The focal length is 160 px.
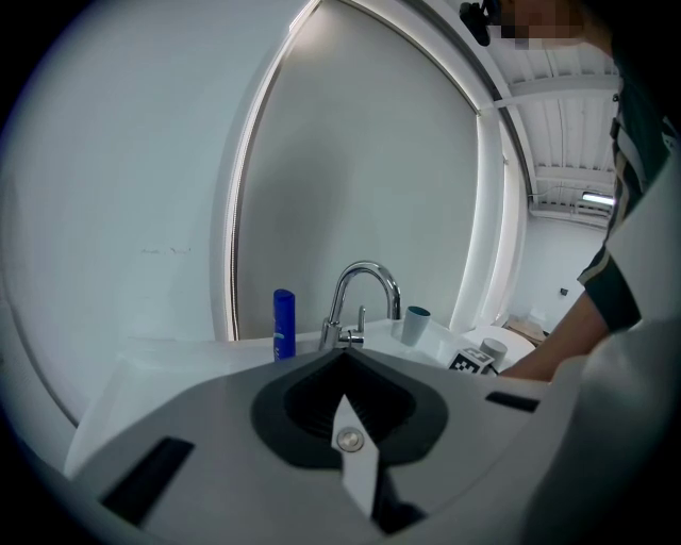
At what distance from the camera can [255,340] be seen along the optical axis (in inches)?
12.20

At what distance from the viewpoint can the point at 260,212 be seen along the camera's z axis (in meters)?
0.396

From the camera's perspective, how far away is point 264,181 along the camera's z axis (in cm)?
37.9

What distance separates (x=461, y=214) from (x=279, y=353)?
47.21 inches

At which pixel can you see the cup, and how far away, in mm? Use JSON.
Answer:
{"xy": [415, 324], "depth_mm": 448}

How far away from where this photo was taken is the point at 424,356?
44.1cm

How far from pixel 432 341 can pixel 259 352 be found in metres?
0.535

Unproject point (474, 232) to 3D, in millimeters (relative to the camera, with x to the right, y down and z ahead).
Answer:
(1029, -313, 1014)

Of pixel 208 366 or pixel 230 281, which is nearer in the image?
pixel 208 366

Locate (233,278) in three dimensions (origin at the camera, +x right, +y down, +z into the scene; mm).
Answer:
(-302, 15, 402)

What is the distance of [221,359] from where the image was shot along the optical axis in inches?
10.82

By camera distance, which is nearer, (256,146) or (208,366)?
(208,366)

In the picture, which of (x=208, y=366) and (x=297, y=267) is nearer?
(x=208, y=366)

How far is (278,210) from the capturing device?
416mm

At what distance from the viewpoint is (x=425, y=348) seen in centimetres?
46.4

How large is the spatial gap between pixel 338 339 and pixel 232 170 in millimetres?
460

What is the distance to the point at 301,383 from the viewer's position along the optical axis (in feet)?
0.214

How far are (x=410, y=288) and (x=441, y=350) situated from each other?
1.170ft

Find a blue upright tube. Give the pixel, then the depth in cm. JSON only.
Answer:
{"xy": [283, 321], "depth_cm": 25.4}

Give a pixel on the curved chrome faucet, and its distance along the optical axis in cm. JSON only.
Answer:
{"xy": [337, 302], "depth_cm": 31.8}
